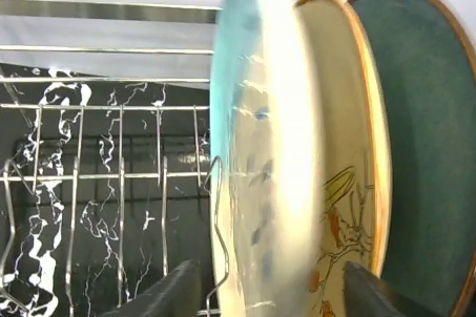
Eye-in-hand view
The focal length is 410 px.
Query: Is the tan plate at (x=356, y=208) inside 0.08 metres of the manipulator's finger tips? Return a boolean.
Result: True
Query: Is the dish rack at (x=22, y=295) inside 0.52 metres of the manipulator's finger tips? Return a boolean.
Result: True
